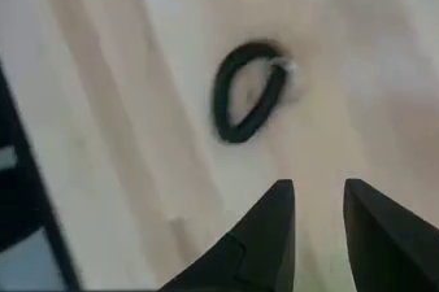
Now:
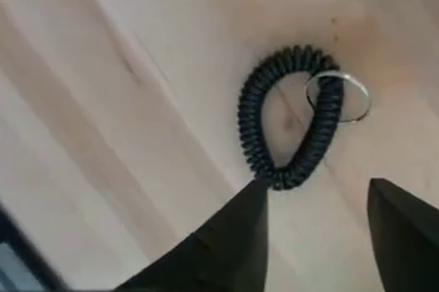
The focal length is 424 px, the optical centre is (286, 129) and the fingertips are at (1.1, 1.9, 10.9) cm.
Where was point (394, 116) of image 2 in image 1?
[319, 102]
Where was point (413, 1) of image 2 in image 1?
[343, 25]
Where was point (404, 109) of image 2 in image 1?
[327, 98]
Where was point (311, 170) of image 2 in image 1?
[255, 130]
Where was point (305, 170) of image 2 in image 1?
[251, 130]
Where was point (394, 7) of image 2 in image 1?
[331, 27]
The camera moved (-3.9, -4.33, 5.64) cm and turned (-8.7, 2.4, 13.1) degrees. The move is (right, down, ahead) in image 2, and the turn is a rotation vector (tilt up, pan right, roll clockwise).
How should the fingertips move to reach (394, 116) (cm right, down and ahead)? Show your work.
Match in image 1: (319, 102)
Lens distortion: small
Without the rotation = (319, 102) rotated by (8.7, -2.4, -13.1) degrees = (287, 32)
Parallax in x = 287 − 394 = -107 px
Pixels from centre = 287 − 286 = 1 px
Depth = (focal length × move right − pixels from centre × move ahead) / parallax = (424 × (-3.9) − 1 × 5.64) / (-107) = (-1653.6 − 5.64) / (-107) = -1659.24 / (-107) = 15.5 cm
Right of the camera = (x − centre x) × depth / focal length = (394 − 286) × 15.5 / 424 = 3.9 cm
Down from the camera = (y − centre y) × depth / focal length = (116 − 129) × 15.5 / 424 = -0.5 cm
From the fingertips = (right, down, depth) − fingertips = (3.9, -0.5, 15.5) − (1.1, 1.9, 10.9) = (2.8, -2.4, 4.6) cm
Between the fingers? no
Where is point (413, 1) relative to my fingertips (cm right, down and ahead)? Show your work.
Match in image 1: (343, 25)
Lens distortion: small
Without the rotation = (343, 25) rotated by (8.7, -2.4, -13.1) degrees = (294, -54)
Parallax in x = 294 − 413 = -119 px
Pixels from centre = 294 − 286 = 8 px
Depth = (focal length × move right − pixels from centre × move ahead) / parallax = (424 × (-3.9) − 8 × 5.64) / (-119) = (-1653.6 − 45.12) / (-119) = -1698.72 / (-119) = 14.3 cm
Right of the camera = (x − centre x) × depth / focal length = (413 − 286) × 14.3 / 424 = 4.3 cm
Down from the camera = (y − centre y) × depth / focal length = (1 − 129) × 14.3 / 424 = -4.3 cm
From the fingertips = (right, down, depth) − fingertips = (4.3, -4.3, 14.3) − (1.1, 1.9, 10.9) = (3.2, -6.2, 3.4) cm
Between the fingers? no
